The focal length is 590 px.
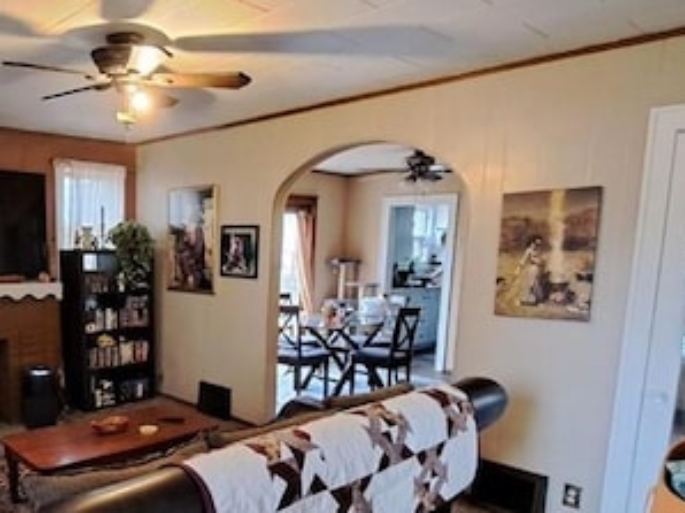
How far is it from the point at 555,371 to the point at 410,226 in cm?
518

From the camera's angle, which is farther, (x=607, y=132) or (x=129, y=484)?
(x=607, y=132)

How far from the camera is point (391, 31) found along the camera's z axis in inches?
118

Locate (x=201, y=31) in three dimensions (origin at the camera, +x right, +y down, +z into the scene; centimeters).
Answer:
(-67, -101, 281)

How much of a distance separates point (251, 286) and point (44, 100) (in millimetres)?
2011

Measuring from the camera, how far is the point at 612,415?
10.6 ft

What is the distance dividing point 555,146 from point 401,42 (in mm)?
962

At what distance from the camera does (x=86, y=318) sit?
4744mm

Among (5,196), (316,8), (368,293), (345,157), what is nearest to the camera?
(316,8)

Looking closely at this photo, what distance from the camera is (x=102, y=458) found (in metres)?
2.71

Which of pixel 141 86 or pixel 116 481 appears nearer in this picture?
pixel 116 481

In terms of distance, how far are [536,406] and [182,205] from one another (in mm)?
3256

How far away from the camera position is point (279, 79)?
12.1 ft

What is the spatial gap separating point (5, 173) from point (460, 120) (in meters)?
3.37

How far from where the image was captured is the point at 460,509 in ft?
11.4

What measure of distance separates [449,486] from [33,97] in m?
3.42

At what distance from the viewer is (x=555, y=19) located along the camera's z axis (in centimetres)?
298

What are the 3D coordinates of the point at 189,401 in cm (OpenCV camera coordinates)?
(-140, 131, 511)

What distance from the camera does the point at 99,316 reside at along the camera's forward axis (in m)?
4.90

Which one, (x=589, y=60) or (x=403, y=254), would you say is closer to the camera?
(x=589, y=60)

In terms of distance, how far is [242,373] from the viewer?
4707 millimetres

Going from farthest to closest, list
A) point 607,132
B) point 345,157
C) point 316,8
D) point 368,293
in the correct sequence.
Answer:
point 368,293
point 345,157
point 607,132
point 316,8

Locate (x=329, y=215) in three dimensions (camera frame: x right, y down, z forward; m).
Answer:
(-0.27, -0.51, 8.30)
